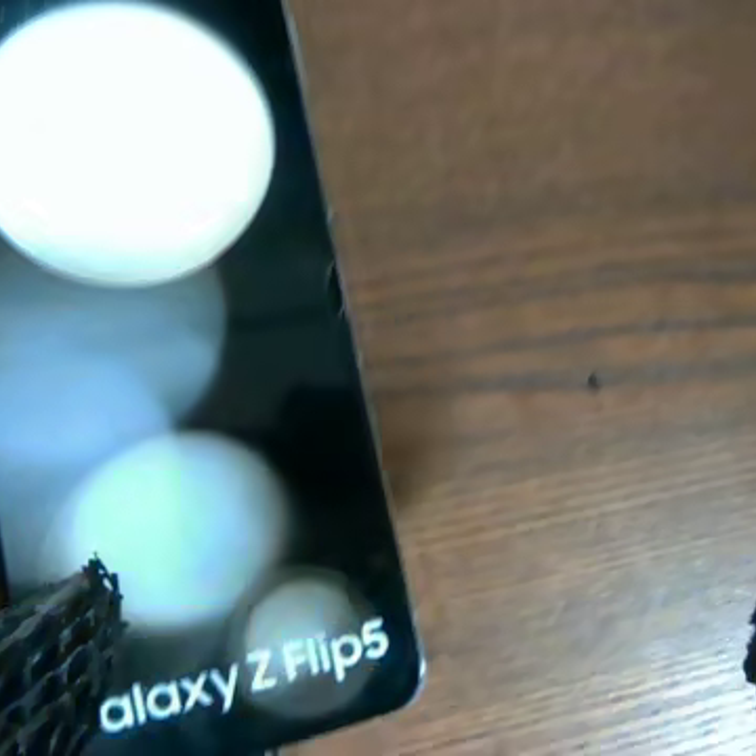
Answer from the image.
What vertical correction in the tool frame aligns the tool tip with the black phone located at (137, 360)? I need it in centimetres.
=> I'd say 2.0 centimeters up.
